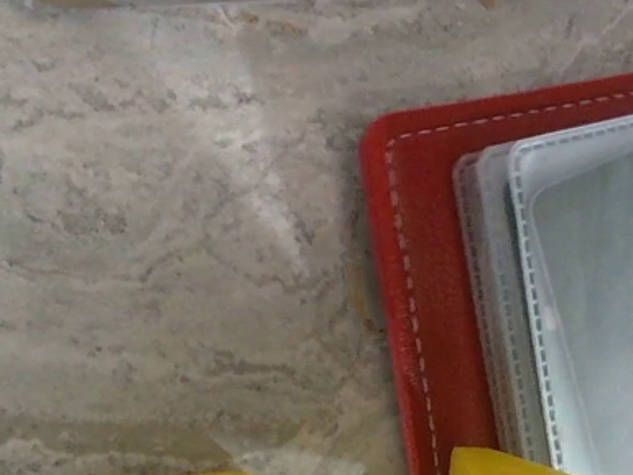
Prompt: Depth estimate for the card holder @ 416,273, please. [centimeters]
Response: ~9.1cm

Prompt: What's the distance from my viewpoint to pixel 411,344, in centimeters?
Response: ~9.2cm

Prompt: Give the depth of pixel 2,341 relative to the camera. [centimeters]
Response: ~8.0cm

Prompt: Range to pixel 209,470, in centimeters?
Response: ~8.7cm

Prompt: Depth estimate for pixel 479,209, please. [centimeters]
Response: ~8.9cm

